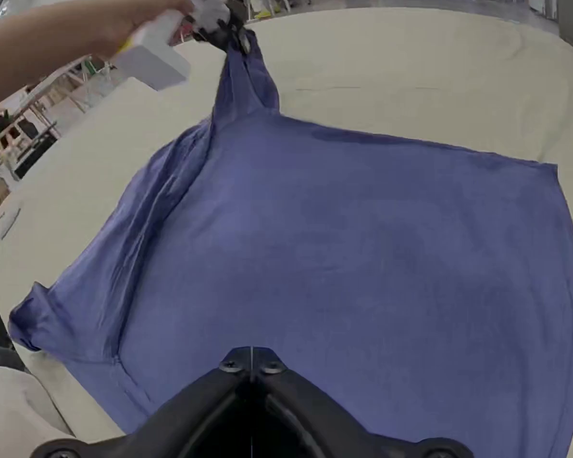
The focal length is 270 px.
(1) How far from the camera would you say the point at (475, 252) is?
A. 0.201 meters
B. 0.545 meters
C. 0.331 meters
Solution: A. 0.201 meters
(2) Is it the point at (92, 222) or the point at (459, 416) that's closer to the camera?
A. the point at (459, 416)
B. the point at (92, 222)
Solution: A. the point at (459, 416)
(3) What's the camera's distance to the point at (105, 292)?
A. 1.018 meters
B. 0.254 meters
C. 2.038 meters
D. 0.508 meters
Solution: B. 0.254 meters
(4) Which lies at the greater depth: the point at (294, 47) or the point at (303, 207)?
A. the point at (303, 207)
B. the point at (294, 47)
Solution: B. the point at (294, 47)
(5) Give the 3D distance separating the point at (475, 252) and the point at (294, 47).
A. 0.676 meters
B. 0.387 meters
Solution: A. 0.676 meters
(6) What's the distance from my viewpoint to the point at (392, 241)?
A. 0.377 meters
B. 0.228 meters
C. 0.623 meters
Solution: B. 0.228 meters
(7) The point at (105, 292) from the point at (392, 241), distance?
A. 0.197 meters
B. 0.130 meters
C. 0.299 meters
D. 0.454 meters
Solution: C. 0.299 meters
